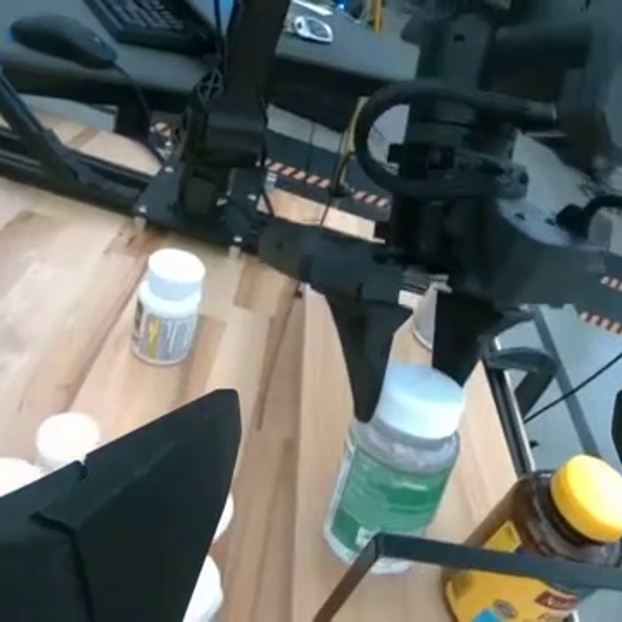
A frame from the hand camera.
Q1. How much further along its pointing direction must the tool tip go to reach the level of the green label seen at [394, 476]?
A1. About 15.3 centimeters, forward only.

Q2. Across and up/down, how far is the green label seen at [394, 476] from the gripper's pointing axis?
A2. Move the gripper 0.4 centimeters to the left and 12.9 centimeters down.

